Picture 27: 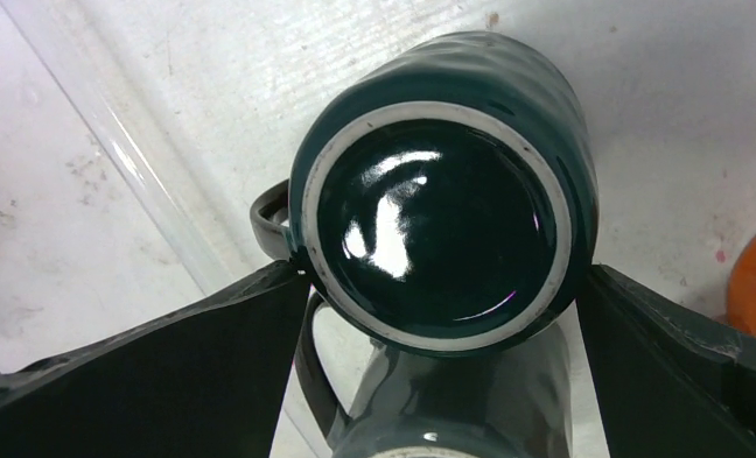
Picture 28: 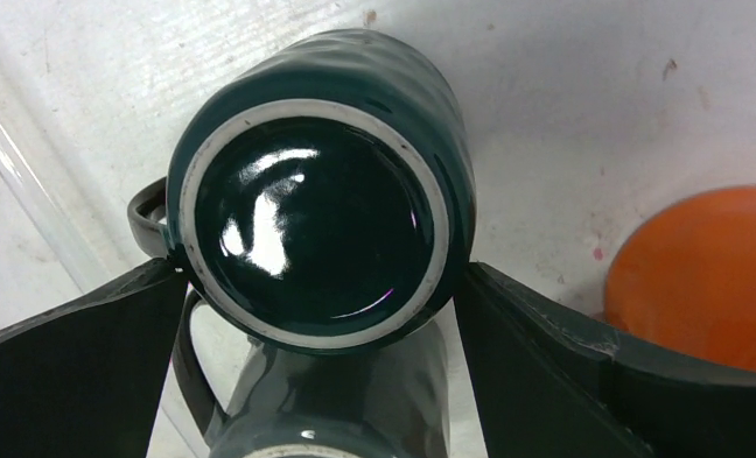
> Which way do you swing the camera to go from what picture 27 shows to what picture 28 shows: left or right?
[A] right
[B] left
[A]
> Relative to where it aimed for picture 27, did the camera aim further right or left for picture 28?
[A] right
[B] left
[A]
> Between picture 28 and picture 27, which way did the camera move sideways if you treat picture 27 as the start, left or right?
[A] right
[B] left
[A]
